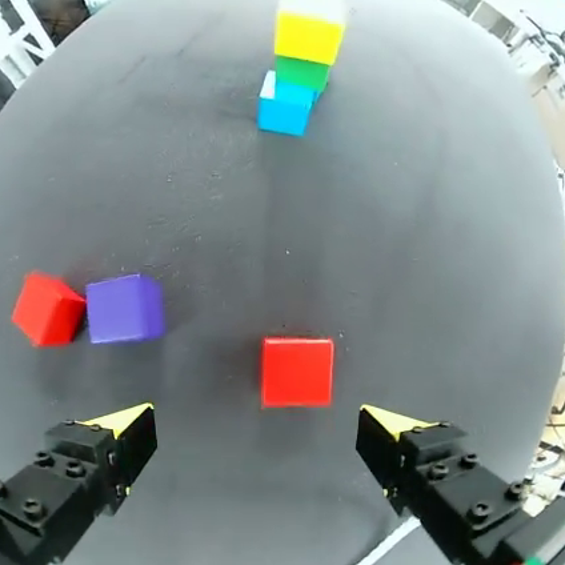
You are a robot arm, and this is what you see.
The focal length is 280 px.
Q: So how far away from us is the purple cube @ (125, 307) in this picture? Use a full sentence.
A: Judging by eye, the purple cube @ (125, 307) is 118 mm from the camera.
Q: For my lab report, what is the width of the red cube @ (297, 373)? Use a full sentence.
A: The red cube @ (297, 373) measures 32 mm across.
Q: Kindly provide the distance between the purple cube @ (125, 307) and the red cube @ (297, 373). Use a full sentence.
A: The distance from the purple cube @ (125, 307) to the red cube @ (297, 373) is 82 mm.
